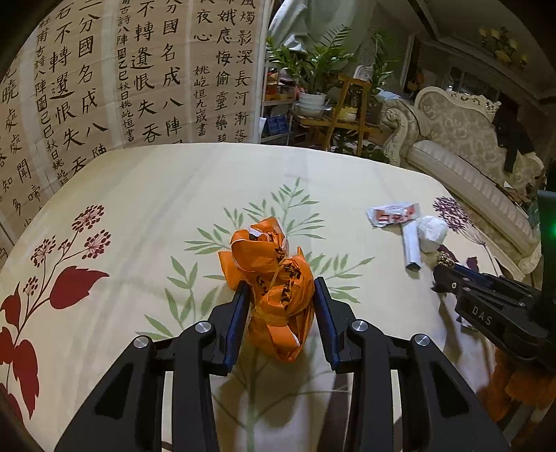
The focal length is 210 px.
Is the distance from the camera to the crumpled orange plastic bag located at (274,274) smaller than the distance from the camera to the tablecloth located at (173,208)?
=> yes
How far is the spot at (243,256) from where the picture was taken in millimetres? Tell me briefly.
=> 105mm, roughly.
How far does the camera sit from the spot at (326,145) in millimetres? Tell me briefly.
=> Roughly 1118mm.
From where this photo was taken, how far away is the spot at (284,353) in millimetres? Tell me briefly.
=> Roughly 95mm.
